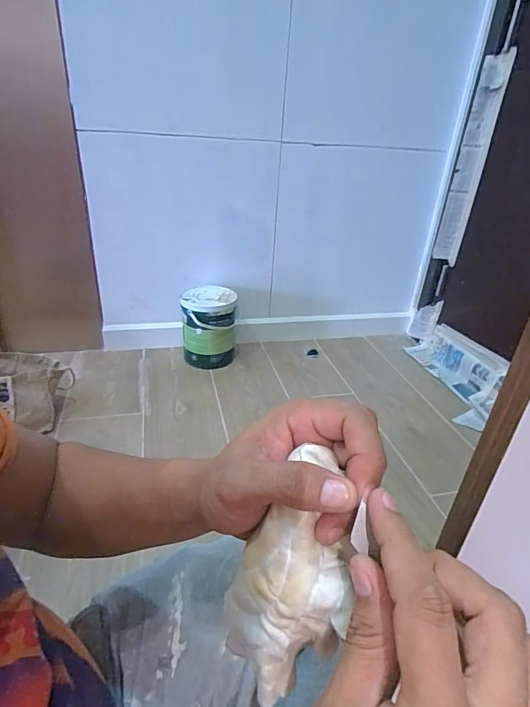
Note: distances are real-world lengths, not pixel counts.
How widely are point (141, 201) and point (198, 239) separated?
212mm

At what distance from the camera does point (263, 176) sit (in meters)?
1.293

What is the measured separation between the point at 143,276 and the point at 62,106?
1.761ft

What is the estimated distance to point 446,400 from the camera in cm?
126.8

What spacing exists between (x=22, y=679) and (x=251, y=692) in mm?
222

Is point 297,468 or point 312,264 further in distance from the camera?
point 312,264

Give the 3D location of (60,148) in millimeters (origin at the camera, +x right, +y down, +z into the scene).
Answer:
(-655, -655, 1327)

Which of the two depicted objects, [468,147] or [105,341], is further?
[105,341]

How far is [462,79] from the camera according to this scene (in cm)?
132.1

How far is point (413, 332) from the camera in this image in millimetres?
1568

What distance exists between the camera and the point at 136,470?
338mm

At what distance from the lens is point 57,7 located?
1079 mm

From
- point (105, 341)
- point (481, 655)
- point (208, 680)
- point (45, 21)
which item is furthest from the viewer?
point (105, 341)

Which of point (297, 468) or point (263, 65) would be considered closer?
point (297, 468)

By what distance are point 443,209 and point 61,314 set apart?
150.4 centimetres

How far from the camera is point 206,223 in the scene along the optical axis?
1380mm

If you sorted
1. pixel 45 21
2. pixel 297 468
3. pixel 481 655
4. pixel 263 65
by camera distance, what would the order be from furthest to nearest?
pixel 45 21
pixel 263 65
pixel 297 468
pixel 481 655

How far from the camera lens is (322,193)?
4.648ft

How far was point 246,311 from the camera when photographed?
1489 mm

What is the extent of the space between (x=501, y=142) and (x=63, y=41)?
4.095 feet

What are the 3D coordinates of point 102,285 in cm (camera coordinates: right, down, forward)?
(-55.0, -23.1, 140.4)

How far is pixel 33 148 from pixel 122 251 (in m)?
0.422

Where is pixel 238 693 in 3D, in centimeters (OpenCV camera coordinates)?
(-2.4, 31.2, 38.1)
